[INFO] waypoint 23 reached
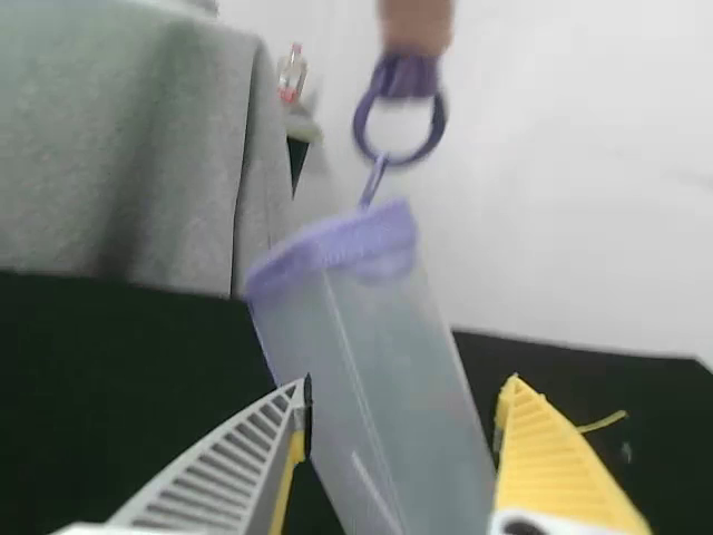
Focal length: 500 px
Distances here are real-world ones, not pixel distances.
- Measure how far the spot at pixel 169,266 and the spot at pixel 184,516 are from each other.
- 51.7 centimetres.
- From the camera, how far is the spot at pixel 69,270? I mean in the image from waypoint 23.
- 52.6 centimetres.
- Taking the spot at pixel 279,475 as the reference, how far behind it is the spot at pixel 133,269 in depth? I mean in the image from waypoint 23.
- 45.9 centimetres.
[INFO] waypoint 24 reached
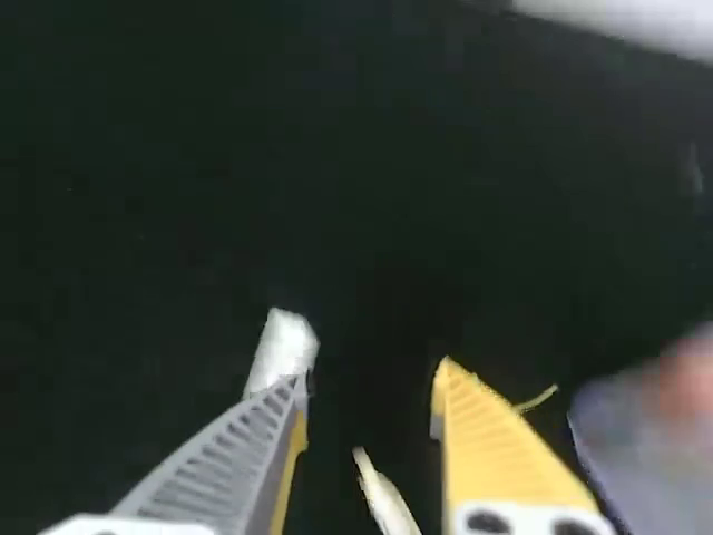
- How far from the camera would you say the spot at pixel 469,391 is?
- 11.3 centimetres.
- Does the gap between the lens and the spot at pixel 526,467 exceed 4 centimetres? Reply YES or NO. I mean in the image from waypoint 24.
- YES.
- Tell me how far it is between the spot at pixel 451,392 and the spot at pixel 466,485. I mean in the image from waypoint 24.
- 3.2 centimetres.
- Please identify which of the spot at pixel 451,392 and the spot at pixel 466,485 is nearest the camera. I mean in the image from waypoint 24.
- The spot at pixel 466,485.
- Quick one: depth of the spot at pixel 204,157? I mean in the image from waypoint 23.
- 53.9 centimetres.
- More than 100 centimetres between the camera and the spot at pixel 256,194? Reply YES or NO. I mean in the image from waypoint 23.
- NO.
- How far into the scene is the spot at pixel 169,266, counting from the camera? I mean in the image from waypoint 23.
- 55.8 centimetres.
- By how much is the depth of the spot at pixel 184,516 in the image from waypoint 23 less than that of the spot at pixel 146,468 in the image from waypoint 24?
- 12.6 centimetres.
